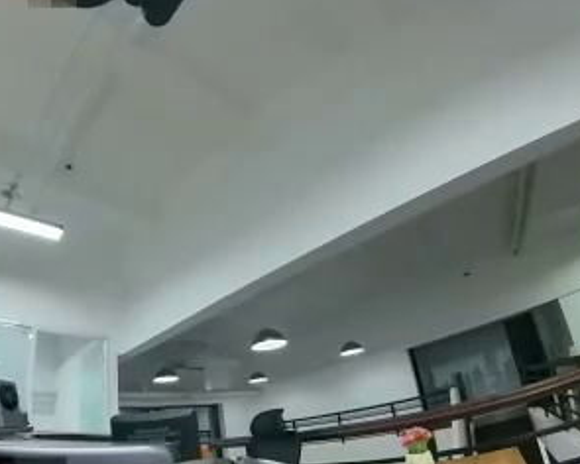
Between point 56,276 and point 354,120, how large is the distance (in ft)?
13.44

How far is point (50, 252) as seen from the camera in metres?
3.39

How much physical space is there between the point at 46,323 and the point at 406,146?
4.32 m

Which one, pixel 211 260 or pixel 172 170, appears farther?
pixel 172 170

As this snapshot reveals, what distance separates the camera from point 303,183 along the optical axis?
8.554 feet

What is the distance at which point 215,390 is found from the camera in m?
6.49

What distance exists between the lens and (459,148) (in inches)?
75.33

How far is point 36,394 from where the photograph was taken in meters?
2.37

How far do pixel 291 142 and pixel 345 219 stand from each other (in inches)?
43.14

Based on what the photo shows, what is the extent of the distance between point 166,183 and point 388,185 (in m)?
2.62

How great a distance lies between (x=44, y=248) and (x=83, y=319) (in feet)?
3.92

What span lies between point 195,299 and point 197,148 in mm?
1707

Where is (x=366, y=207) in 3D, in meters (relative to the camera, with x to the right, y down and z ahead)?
(0.534, -0.178, 2.138)

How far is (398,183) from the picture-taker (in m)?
2.08

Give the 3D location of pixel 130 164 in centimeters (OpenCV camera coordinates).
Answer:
(-178.7, -85.8, 317.7)

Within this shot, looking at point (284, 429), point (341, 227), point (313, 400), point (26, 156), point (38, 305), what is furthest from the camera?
point (313, 400)

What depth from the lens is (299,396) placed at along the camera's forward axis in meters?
7.18

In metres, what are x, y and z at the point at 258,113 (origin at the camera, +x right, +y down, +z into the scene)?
(-0.299, -1.257, 3.146)

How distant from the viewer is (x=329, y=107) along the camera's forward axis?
9.189ft

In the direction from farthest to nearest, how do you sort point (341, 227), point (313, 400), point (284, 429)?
point (313, 400), point (341, 227), point (284, 429)

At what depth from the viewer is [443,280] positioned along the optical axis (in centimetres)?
627.7

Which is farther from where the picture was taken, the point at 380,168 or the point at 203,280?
the point at 203,280

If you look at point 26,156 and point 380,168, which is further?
point 26,156
